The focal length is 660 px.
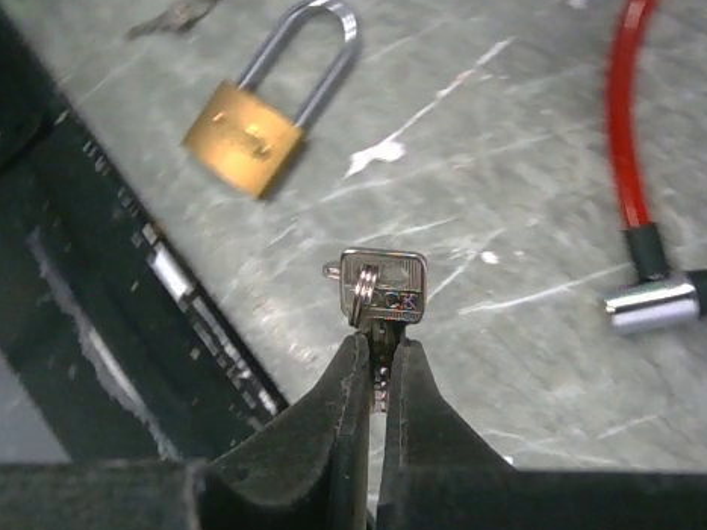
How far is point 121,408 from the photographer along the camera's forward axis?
0.382 meters

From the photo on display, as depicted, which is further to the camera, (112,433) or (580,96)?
(112,433)

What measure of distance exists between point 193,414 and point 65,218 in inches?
5.52

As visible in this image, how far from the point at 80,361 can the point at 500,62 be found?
289 mm

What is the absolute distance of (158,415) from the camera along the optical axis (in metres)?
0.377

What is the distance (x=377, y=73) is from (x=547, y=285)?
0.484 feet

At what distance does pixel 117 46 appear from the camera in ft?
1.327

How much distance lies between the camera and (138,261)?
39.1cm

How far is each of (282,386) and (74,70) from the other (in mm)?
230

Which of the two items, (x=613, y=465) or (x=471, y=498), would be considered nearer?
(x=471, y=498)

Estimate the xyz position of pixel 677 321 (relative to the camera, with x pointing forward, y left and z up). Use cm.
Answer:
(29.9, -15.4, -2.7)

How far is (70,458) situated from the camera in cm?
38.9

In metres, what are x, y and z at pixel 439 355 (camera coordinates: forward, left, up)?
(0.343, -0.046, -0.047)

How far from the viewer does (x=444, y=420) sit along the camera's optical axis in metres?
0.094

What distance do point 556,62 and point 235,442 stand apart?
0.880 ft

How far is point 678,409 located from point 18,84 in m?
0.416

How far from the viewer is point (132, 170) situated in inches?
15.62

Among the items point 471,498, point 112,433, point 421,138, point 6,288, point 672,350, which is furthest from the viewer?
point 6,288

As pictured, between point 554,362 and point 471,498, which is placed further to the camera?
point 554,362

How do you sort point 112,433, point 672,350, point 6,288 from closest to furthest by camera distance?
point 672,350 → point 112,433 → point 6,288

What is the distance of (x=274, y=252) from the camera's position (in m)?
0.370

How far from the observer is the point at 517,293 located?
0.335 meters

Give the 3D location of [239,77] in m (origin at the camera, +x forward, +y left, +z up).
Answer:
(0.375, 0.062, 0.105)
